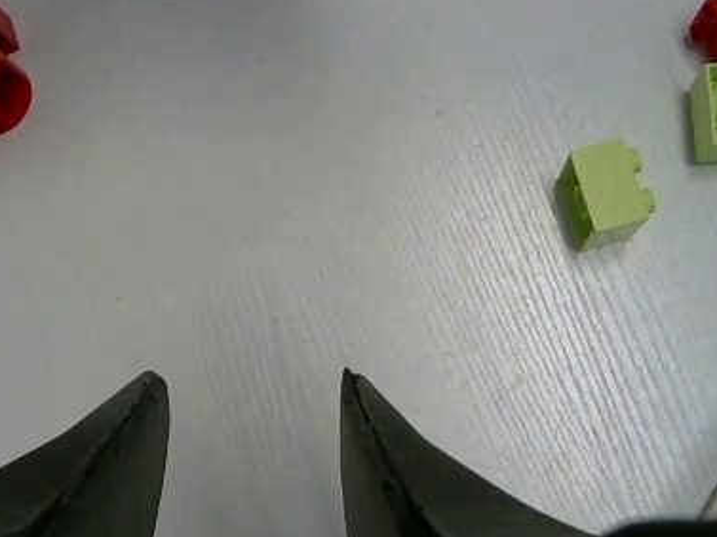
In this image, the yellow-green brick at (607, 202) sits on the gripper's right.
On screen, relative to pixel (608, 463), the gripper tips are higher.
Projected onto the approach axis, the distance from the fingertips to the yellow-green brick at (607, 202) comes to 11.6 centimeters.
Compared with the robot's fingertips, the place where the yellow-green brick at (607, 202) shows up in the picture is higher.
